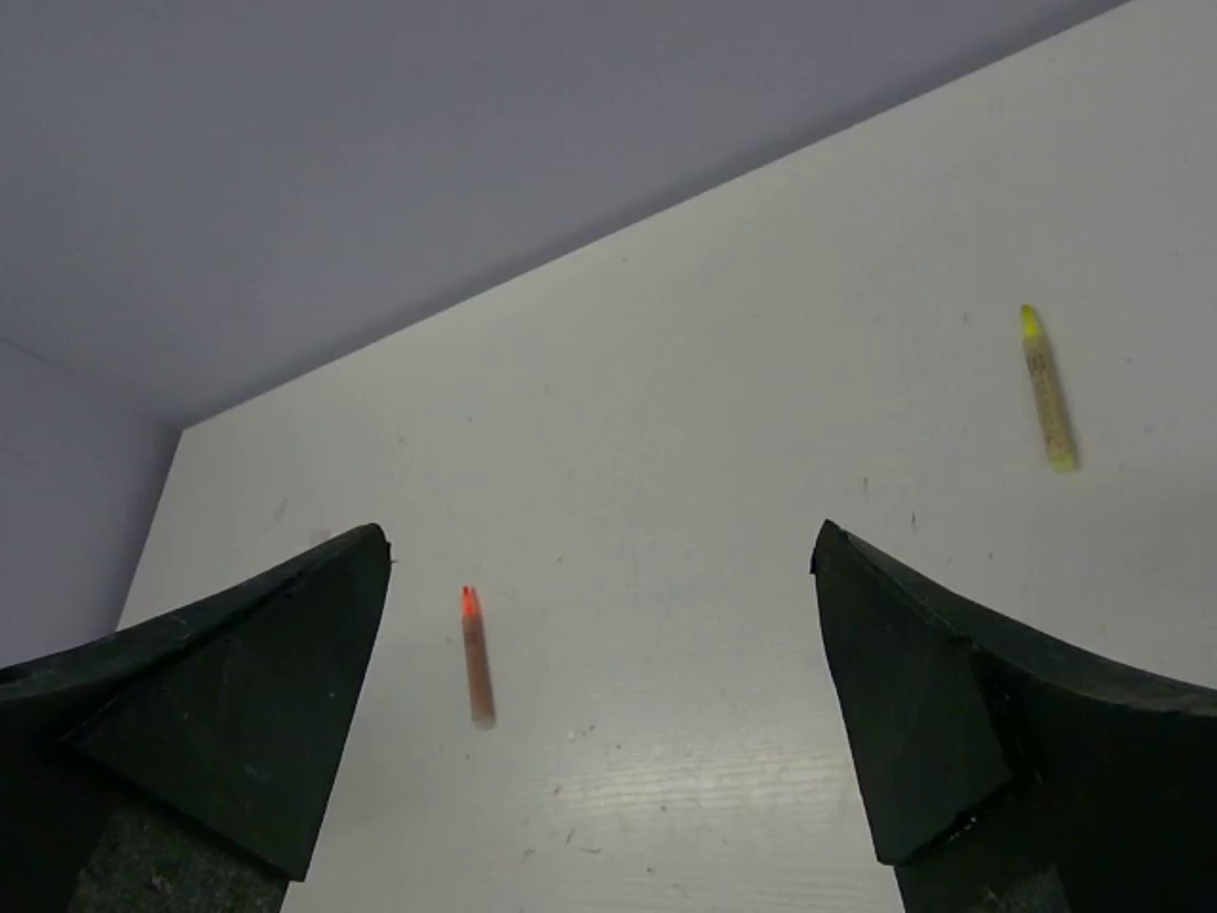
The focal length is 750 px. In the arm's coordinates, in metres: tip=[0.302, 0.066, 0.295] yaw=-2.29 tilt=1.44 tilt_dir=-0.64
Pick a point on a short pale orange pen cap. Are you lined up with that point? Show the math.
Short pale orange pen cap: pixel (470, 609)
Going straight down, the gripper lands at: (930, 755)
Error right in the picture: about -0.302 m
Error up in the picture: about 0.123 m
Picture right, in the arm's axes = (cos(yaw), sin(yaw)) = (cos(-2.29), sin(-2.29)) = (-0.659, -0.752)
Picture up, in the arm's axes = (-sin(yaw), cos(yaw)) = (0.752, -0.659)
Move = error right * picture right + error up * picture up = -0.302 * (-0.659, -0.752) + 0.123 * (0.752, -0.659) = (0.292, 0.146) m
Target = tip + move = (0.302, 0.066) + (0.292, 0.146) = (0.594, 0.212) m
Distance to move = sqrt(0.292^2 + 0.146^2) = 0.326 m
Lined up (within 0.02 m)? 0.326 >= 0.02, so no
